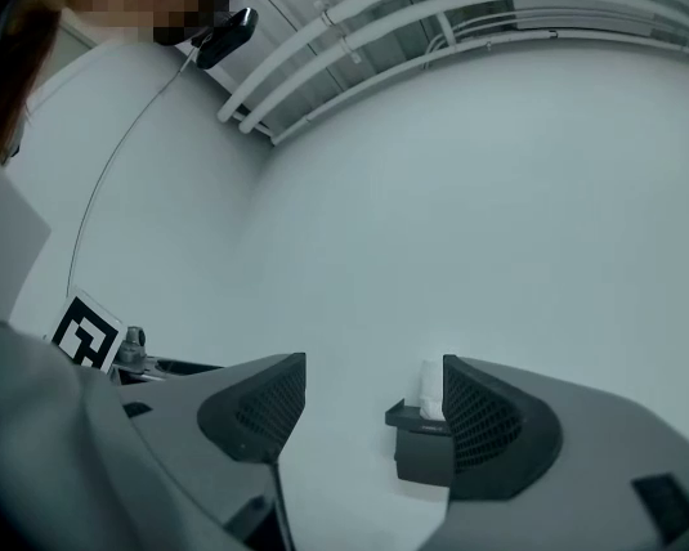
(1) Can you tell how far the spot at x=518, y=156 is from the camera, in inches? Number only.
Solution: 12.9
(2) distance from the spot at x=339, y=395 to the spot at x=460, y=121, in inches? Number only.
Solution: 35.0
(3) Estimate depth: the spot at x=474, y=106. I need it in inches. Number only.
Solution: 17.2
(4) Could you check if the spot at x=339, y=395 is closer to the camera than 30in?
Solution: yep
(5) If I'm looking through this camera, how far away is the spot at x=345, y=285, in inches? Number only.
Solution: 20.7
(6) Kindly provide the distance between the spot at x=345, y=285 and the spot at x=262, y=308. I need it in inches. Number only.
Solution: 15.0
